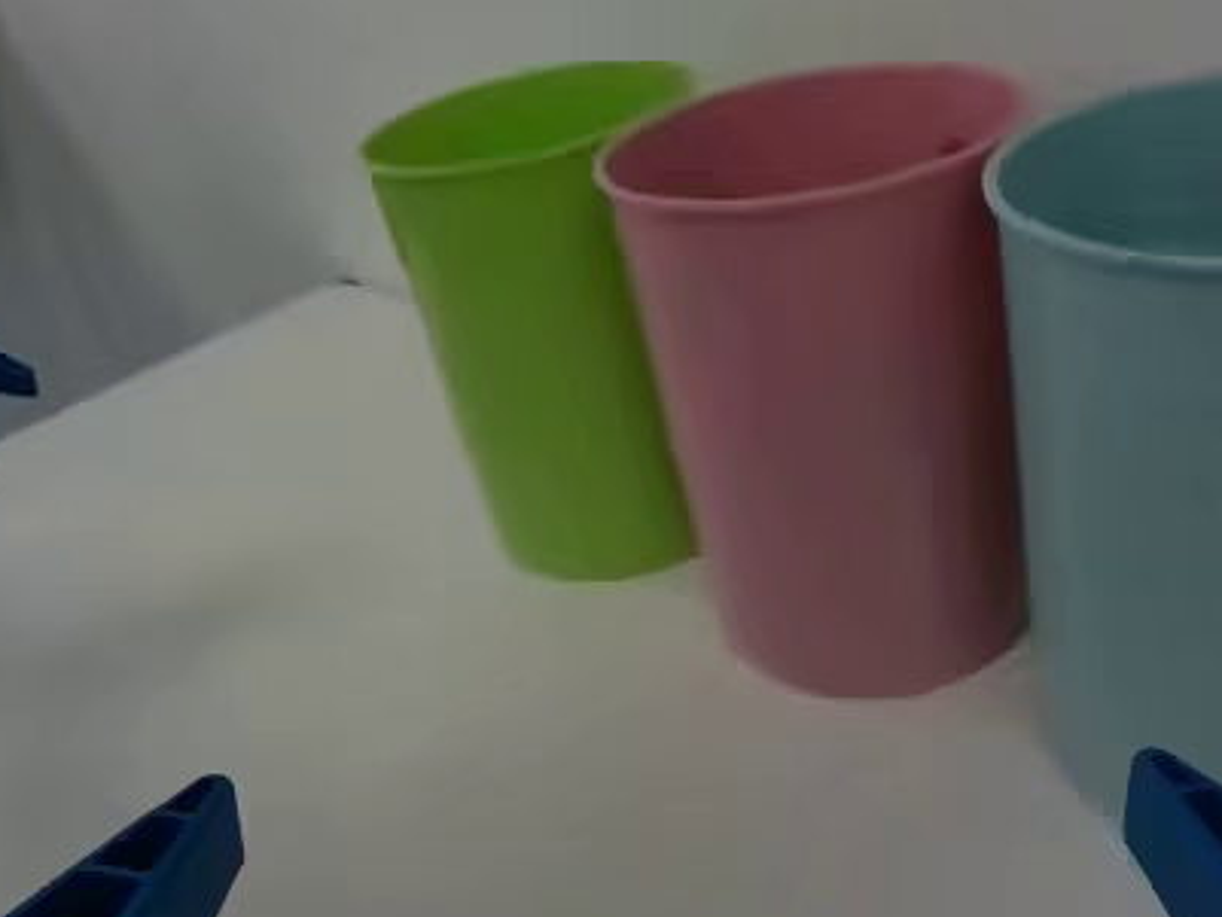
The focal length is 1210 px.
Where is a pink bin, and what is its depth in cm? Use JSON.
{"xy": [824, 312], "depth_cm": 40.8}
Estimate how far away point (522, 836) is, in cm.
47.4
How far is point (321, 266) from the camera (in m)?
1.102
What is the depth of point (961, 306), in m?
0.416
